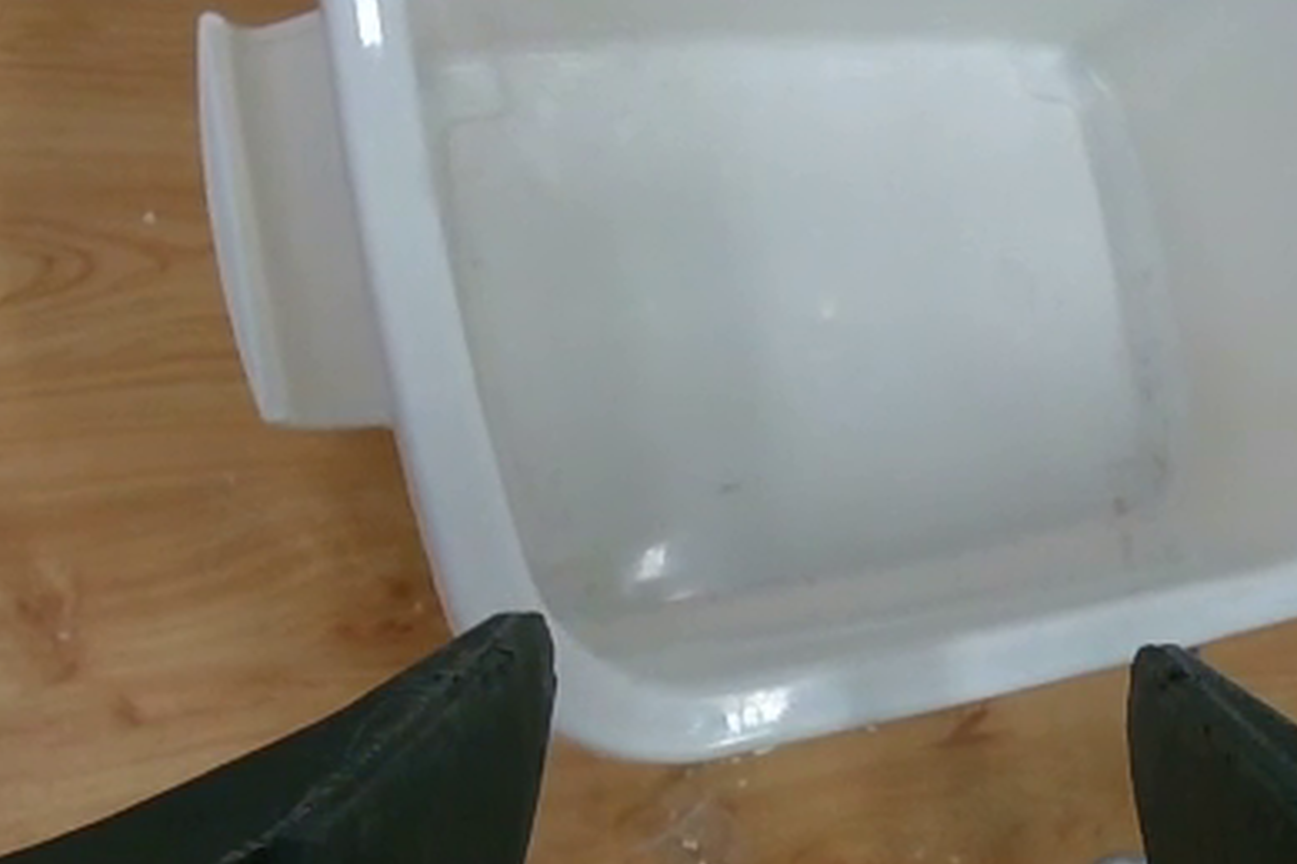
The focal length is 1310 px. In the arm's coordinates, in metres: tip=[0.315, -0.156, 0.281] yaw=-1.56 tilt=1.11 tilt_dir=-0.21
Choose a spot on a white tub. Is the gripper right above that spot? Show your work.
White tub: pixel (958, 191)
Spot straight below the gripper: (640, 685)
Gap right in the image ≈ 0.153 m
Gap up in the image ≈ 0.191 m
Image right, in the arm's axes = (cos(yaw), sin(yaw)) = (cos(-1.56), sin(-1.56)) = (0.011, -1.000)
Image up, in the arm's axes = (-sin(yaw), cos(yaw)) = (1.000, 0.011)
Move = gap right × image right + gap up × image up = 0.153 × (0.011, -1.000) + 0.191 × (1.000, 0.011) = (0.193, -0.151) m
Goal = tip + move = (0.315, -0.156) + (0.193, -0.151) = (0.508, -0.307) m
Distance to move = √(0.193² + (-0.151)²) = 0.245 m
Lined up (within 0.02 m)? 0.245 ≥ 0.02, so no
